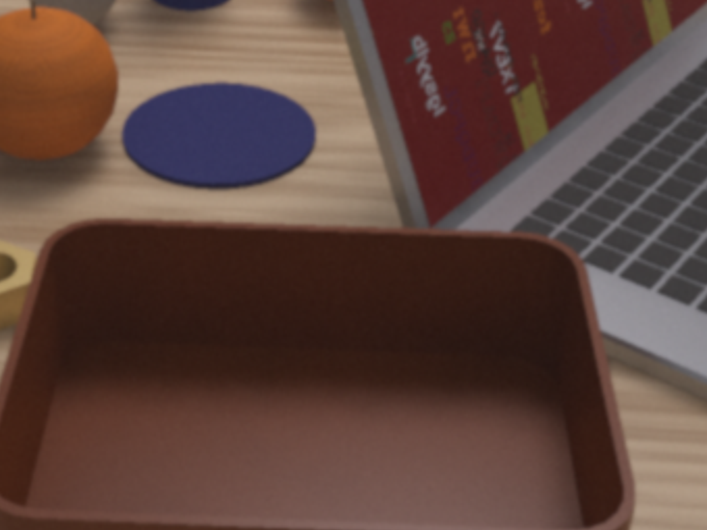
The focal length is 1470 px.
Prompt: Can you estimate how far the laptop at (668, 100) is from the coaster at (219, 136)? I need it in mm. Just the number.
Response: 247

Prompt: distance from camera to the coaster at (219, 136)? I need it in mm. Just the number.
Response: 783

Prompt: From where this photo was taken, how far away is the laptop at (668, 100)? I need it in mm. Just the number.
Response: 814

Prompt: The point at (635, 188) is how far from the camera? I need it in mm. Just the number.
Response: 742

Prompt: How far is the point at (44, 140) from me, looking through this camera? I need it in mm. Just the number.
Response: 731

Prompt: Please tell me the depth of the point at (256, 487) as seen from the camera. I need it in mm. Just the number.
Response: 577

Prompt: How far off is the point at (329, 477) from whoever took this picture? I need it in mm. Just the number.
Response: 583

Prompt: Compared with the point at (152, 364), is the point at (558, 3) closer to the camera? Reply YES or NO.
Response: NO

